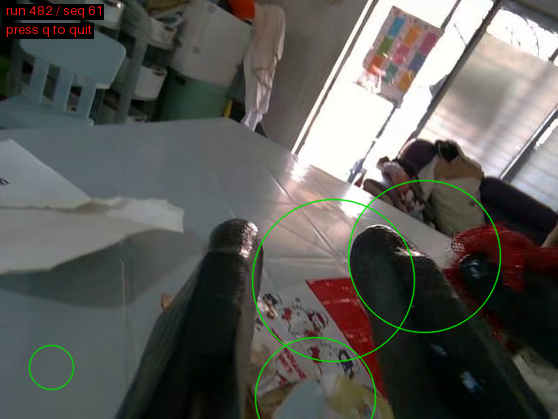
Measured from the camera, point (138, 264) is 0.228 m away.
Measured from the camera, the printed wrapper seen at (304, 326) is 0.234 m away.
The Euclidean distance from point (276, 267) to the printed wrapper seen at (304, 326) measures 0.078 m.
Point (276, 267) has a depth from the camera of 0.304 m.
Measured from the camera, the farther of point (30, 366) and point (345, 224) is point (345, 224).
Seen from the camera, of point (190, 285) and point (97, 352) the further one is point (97, 352).
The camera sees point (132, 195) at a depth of 0.296 m.
